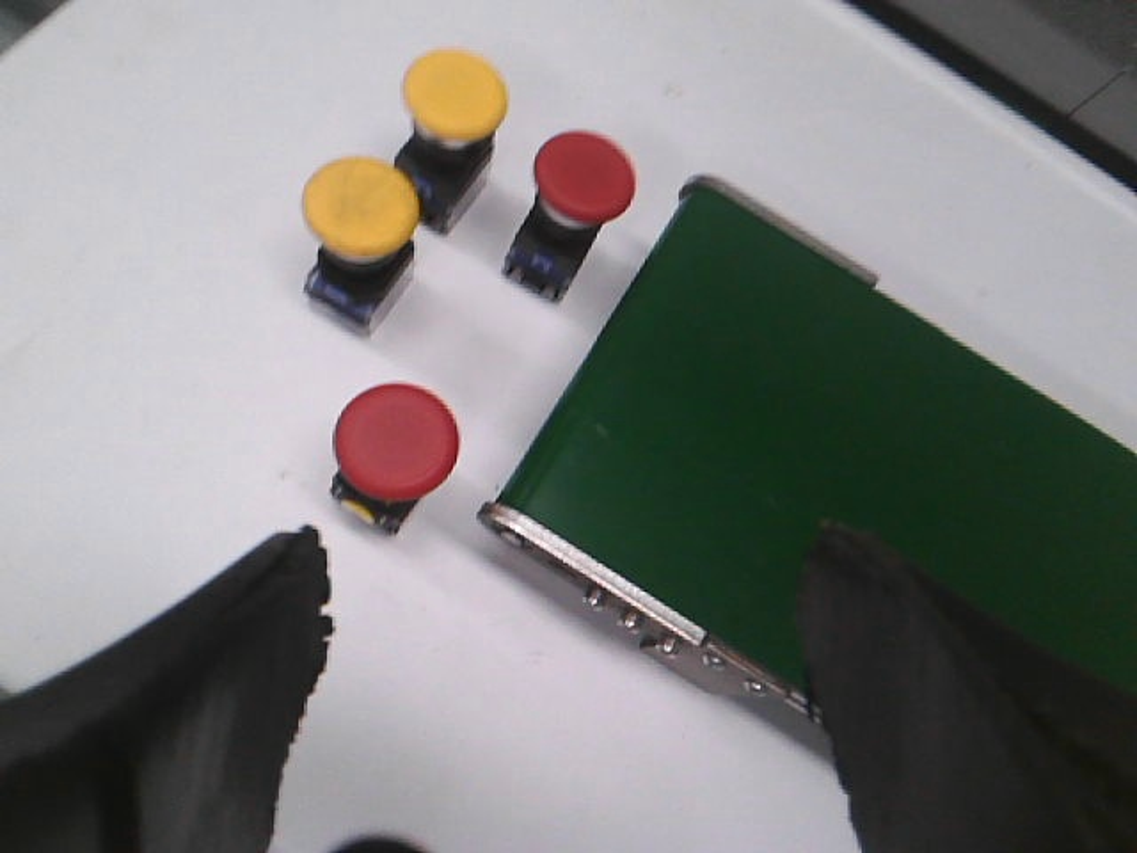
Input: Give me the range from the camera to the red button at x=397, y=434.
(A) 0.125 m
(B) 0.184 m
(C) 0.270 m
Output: C
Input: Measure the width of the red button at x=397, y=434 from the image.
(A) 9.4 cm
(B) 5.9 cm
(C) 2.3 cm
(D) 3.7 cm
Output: D
